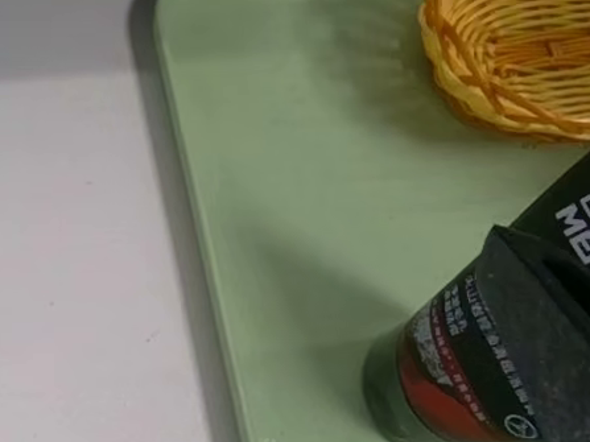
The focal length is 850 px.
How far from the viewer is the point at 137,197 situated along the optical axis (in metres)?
0.312

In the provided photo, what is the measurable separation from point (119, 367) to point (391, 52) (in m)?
0.182

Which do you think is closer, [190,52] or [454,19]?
[190,52]

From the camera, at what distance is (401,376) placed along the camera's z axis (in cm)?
29.2

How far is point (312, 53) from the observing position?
1.198ft

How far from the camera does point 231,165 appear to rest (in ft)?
1.082

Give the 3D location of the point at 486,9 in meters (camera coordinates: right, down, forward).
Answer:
(0.075, -0.086, 0.383)

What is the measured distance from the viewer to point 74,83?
0.321 metres

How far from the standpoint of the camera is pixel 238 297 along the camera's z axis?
30.9 cm

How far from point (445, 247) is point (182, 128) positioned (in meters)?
0.112

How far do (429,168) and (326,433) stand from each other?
120 mm

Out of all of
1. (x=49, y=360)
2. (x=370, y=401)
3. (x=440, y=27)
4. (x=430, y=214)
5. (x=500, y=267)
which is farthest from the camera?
(x=430, y=214)

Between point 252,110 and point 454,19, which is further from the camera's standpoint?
point 454,19

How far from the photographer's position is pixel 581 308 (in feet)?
0.368

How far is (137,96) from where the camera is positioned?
0.329m

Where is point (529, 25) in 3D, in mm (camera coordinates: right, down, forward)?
(94, -80, 391)

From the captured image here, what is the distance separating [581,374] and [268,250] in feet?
0.721

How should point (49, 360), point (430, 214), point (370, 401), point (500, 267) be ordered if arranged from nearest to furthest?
point (500, 267)
point (49, 360)
point (370, 401)
point (430, 214)

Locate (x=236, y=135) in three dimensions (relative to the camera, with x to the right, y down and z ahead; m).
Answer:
(-0.023, -0.033, 0.336)

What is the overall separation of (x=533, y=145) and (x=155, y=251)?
0.172m

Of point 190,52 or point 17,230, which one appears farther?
point 190,52

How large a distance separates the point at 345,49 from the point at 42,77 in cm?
12.8

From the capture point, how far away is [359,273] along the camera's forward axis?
1.090 feet
